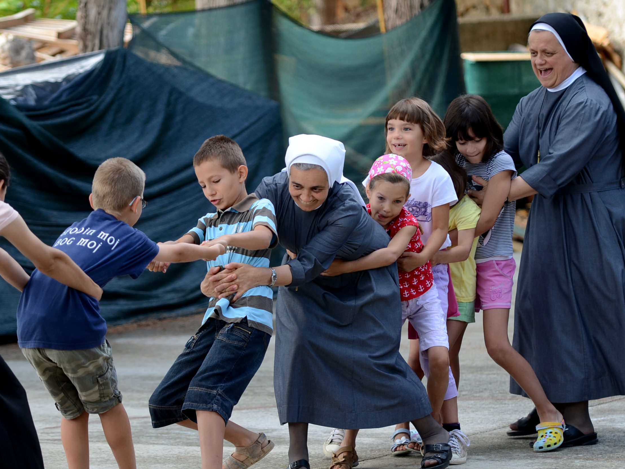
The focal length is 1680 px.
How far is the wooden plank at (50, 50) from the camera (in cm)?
2253.1
